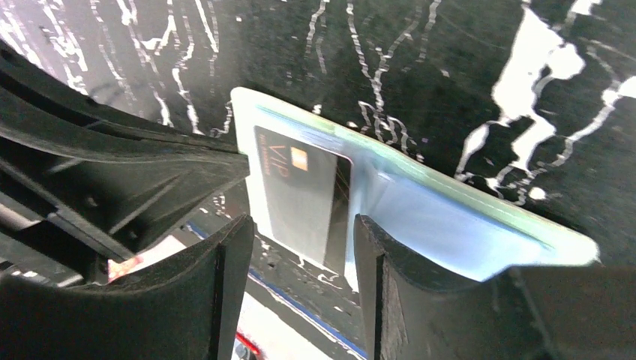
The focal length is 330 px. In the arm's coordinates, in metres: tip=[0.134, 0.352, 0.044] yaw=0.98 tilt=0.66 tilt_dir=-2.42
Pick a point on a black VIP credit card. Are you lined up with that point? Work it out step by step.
Black VIP credit card: pixel (305, 172)
Going straight down, the gripper lands at: (331, 193)
Error right in the picture ≈ -0.015 m
Error up in the picture ≈ 0.007 m
Picture right, in the arm's axes = (cos(yaw), sin(yaw)) = (cos(0.98), sin(0.98)) = (0.557, 0.830)
Picture up, in the arm's axes = (-sin(yaw), cos(yaw)) = (-0.830, 0.557)
Move = error right × picture right + error up × picture up = -0.015 × (0.557, 0.830) + 0.007 × (-0.830, 0.557) = (-0.014, -0.009) m
Goal = tip + move = (0.134, 0.352) + (-0.014, -0.009) = (0.120, 0.343) m
Distance to move = √((-0.014)² + (-0.009)²) = 0.017 m
Lined up (within 0.02 m)? 0.017 < 0.02, so yes
